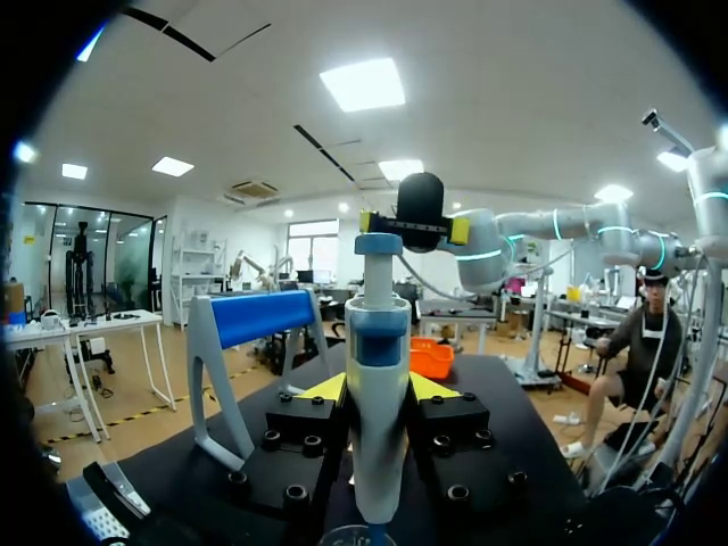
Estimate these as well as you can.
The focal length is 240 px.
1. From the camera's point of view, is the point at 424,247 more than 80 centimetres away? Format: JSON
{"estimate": false}
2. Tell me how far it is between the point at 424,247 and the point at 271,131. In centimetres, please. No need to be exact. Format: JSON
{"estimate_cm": 273}
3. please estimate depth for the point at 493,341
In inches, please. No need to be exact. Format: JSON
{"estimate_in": 151}
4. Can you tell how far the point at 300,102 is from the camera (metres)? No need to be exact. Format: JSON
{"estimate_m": 1.70}
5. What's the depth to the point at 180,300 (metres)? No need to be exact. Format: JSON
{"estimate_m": 3.23}
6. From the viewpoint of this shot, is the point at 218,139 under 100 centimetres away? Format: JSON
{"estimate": false}
